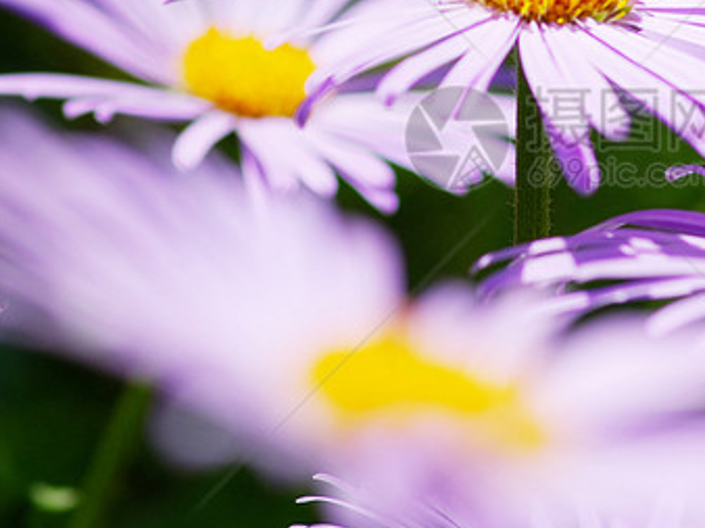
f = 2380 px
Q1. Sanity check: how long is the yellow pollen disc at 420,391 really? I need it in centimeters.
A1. approximately 1.1 cm

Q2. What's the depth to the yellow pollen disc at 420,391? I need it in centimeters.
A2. approximately 11.4 cm

